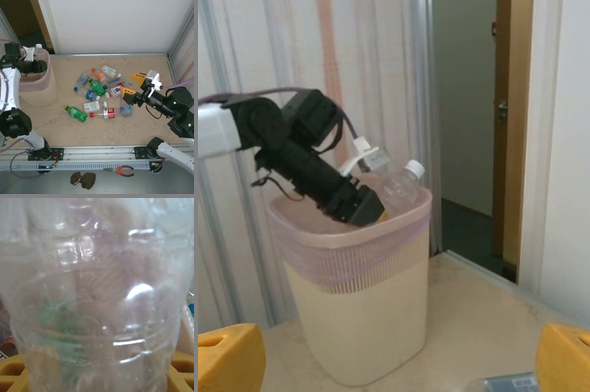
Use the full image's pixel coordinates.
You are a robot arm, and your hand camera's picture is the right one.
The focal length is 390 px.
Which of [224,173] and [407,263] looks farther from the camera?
[224,173]

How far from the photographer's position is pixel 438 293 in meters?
0.887

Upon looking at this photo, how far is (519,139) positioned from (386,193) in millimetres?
403

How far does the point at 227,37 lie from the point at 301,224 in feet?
1.220

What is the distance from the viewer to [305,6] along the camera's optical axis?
30.23 inches

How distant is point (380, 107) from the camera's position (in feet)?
3.016

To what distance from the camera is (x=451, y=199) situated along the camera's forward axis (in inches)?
134.93

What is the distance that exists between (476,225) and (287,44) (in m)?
2.478

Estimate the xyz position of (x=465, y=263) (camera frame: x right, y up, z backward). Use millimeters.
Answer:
(189, -179, -1006)

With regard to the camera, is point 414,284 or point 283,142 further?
point 414,284

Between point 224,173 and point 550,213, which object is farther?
point 550,213

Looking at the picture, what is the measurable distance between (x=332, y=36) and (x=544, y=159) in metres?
0.523

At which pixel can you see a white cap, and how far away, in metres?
(414, 169), 0.642 metres

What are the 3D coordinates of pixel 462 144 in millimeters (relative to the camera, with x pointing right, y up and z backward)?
(560, 415, -3126)

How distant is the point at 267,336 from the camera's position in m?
0.794

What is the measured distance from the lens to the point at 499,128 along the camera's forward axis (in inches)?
88.11

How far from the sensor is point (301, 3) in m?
0.760

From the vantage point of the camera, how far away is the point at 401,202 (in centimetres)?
62.2
